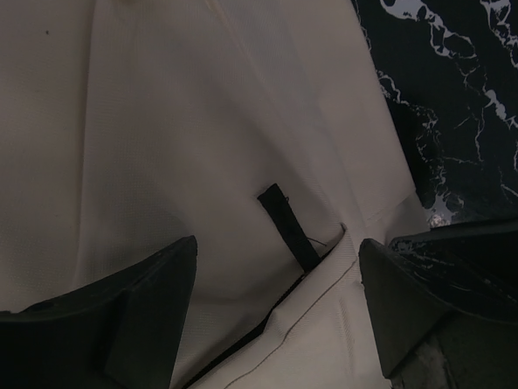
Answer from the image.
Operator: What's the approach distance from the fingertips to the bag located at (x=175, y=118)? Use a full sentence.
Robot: Moving straight along its axis, the tool tip reaches the level of the bag located at (x=175, y=118) after 31 millimeters.
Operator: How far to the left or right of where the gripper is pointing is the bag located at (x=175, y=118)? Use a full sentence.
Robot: Taken left-right from the claw, the bag located at (x=175, y=118) is located 40 millimeters left.
